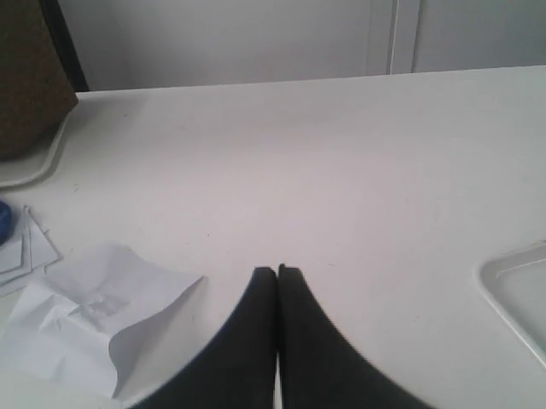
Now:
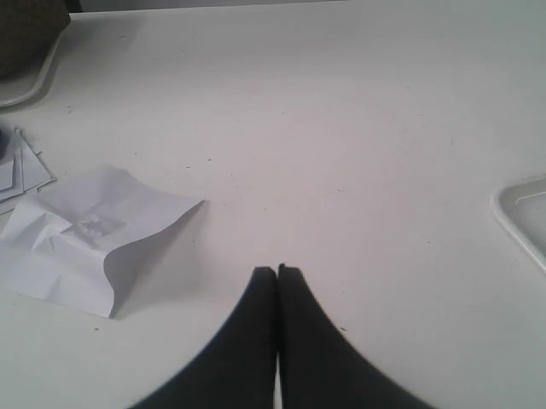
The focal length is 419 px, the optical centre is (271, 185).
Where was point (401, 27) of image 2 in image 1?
[383, 104]
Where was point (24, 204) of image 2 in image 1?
[33, 285]
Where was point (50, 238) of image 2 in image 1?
[58, 320]
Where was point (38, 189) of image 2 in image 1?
[45, 268]
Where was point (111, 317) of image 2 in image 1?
[114, 397]
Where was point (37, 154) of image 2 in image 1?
[45, 232]
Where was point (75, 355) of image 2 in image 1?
out of view
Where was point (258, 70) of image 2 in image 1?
[252, 146]
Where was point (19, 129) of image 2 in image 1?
[27, 207]
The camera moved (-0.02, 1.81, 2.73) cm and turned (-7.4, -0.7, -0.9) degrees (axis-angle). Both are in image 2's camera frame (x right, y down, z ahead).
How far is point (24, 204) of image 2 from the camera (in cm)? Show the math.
Match in image 1: (33, 285)
Lens distortion: small
With the camera's turn undone = (33, 285) rotated by (7.4, 0.7, 0.9) degrees = (44, 225)
Disparity in y = 225 - 204 = 21 px
Pixels from centre = 225 - 185 = 40 px
Depth = (focal length * move down - pixels from centre * move ahead) / disparity = (419 * 1.81 - 40 * 2.73) / 21 = (758.39 - 109.2) / 21 = 649.19 / 21 = 30.9 cm
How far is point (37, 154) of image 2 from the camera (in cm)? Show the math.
Match in image 1: (45, 232)
Lens distortion: small
With the camera's turn undone = (45, 232) rotated by (7.4, 0.7, 0.9) degrees = (53, 174)
Disparity in y = 174 - 154 = 20 px
Pixels from centre = 174 - 185 = -11 px
Depth = (focal length * move down - pixels from centre * move ahead) / disparity = (419 * 1.81 - (-11) * 2.73) / 20 = (758.39 - (-30.03)) / 20 = 788.42 / 20 = 39.4 cm
